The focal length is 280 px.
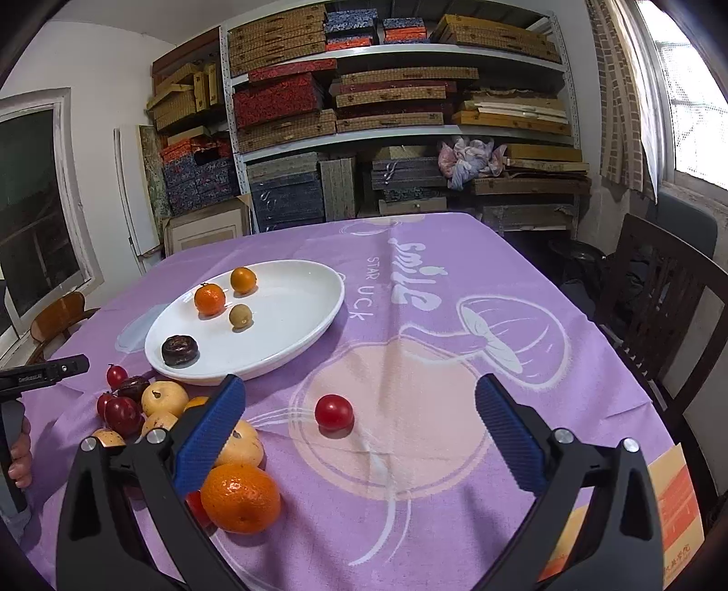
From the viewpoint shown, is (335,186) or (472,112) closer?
(472,112)

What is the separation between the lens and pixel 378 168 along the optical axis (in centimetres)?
128.5

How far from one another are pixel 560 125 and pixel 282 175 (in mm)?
1544

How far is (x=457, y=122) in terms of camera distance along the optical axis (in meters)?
1.098

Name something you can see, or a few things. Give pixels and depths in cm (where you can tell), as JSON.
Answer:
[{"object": "white plate", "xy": [300, 328]}, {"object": "purple-clothed bench", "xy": [455, 364], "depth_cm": 23.5}, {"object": "window", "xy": [37, 205]}, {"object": "patterned curtain", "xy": [621, 91]}, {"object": "dark chair", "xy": [660, 309]}]

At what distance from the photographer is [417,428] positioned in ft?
0.601

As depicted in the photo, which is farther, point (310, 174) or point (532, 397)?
point (310, 174)

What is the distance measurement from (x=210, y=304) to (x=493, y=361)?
1.120ft

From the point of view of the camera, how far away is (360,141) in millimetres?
1317

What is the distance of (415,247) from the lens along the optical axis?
49.9 cm

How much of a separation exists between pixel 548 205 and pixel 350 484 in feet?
5.092

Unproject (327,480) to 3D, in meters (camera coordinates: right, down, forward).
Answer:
(-0.021, 0.118, 0.154)

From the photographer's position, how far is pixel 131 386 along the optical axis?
0.198 meters

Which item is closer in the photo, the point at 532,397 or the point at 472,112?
the point at 532,397

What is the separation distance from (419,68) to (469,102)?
0.312m

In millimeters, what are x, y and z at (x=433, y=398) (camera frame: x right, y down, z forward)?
(58, 78, 205)

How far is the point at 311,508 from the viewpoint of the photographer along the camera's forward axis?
13.5 centimetres

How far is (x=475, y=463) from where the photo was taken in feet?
0.489
